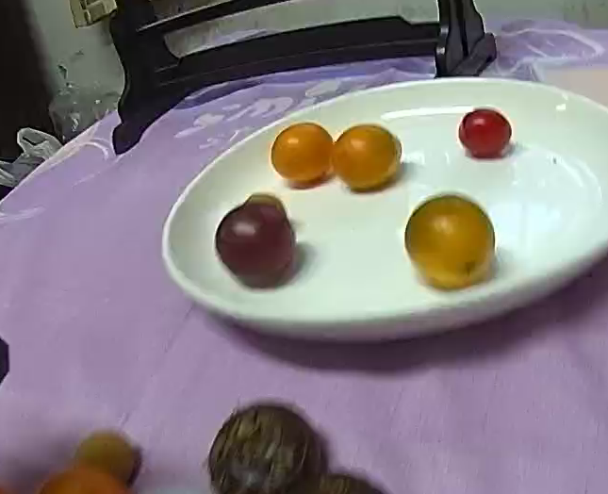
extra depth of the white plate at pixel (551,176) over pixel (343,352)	6.3 centimetres.
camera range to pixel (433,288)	25.0 centimetres.
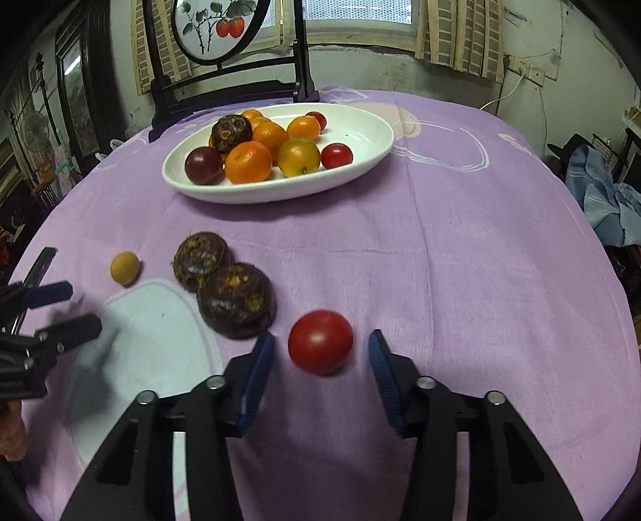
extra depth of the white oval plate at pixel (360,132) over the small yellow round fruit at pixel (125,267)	12.3 centimetres.
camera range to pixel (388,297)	14.1 centimetres.
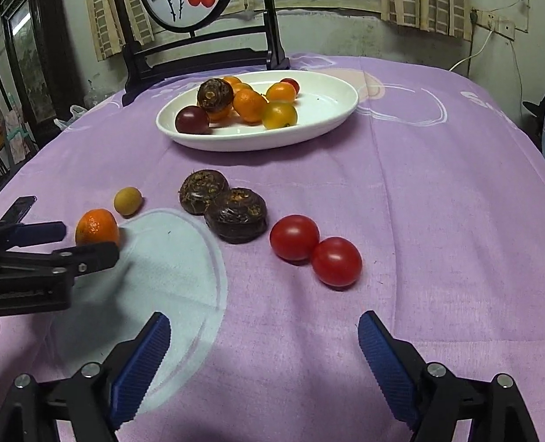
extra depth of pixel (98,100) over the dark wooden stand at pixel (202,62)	74.3 centimetres.
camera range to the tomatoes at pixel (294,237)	16.2 centimetres.
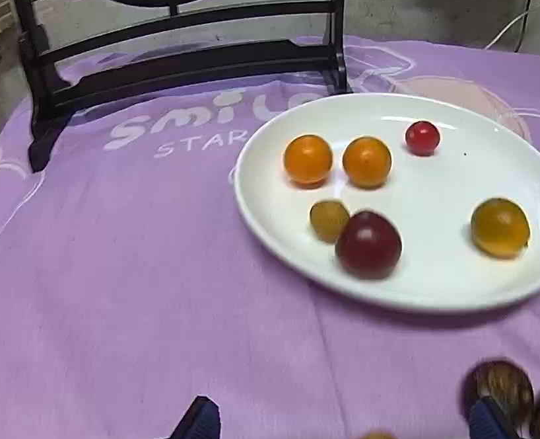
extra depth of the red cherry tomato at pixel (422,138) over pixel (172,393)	12.4 centimetres.
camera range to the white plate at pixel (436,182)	31.4 centimetres.
